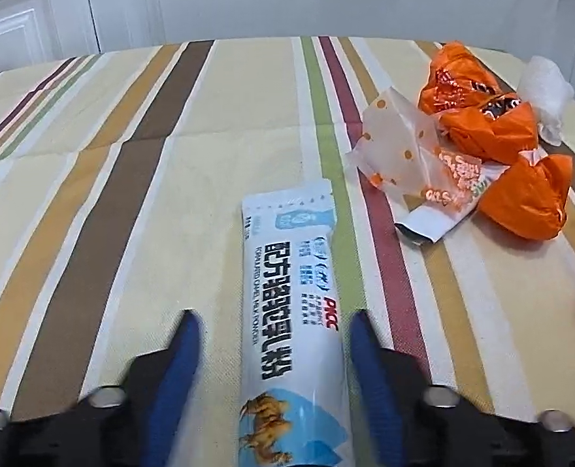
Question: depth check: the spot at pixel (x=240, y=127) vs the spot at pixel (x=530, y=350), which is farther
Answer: The spot at pixel (x=240, y=127)

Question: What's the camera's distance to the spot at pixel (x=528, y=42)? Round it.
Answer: About 0.60 m

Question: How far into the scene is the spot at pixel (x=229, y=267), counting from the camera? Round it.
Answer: About 0.17 m

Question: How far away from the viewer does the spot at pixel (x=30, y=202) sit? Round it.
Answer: About 0.21 m

